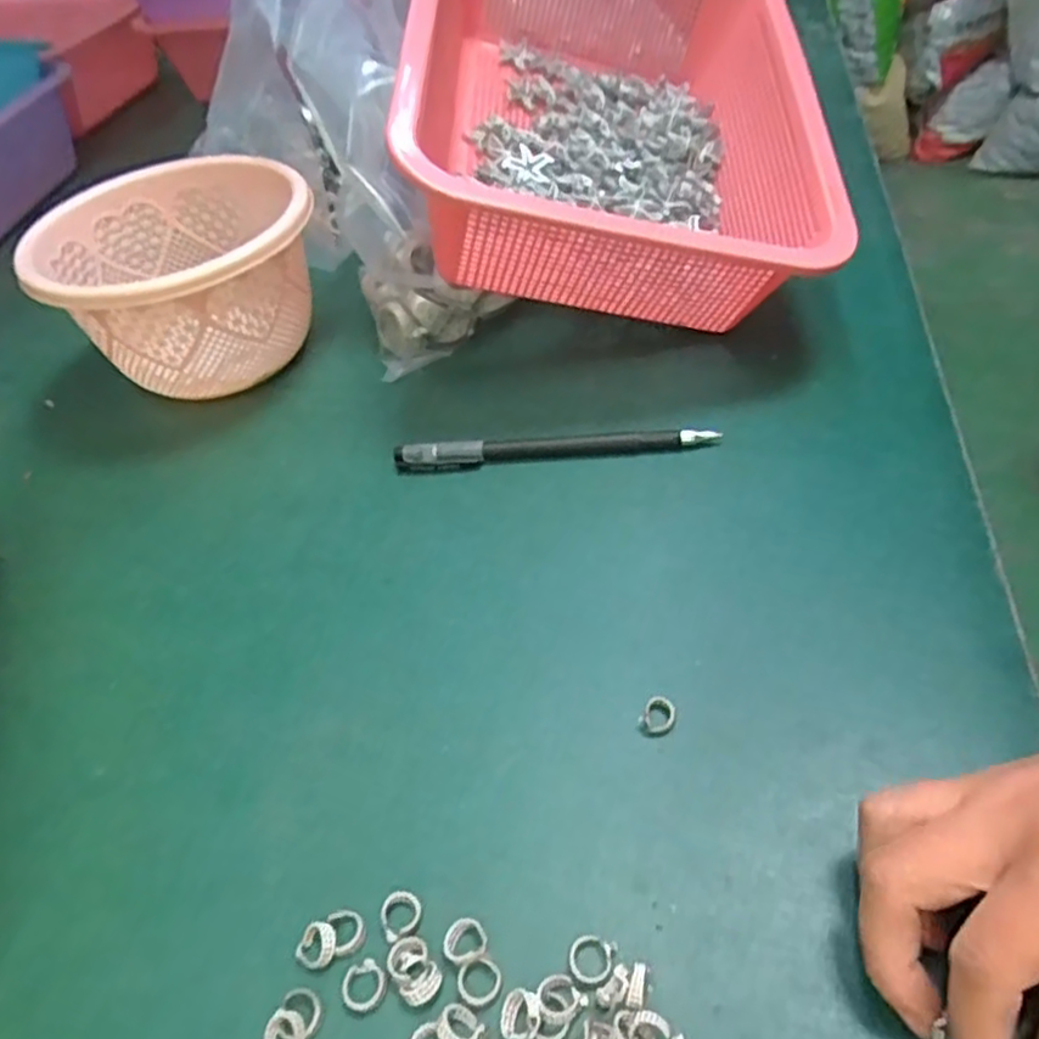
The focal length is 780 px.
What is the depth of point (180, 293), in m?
0.39
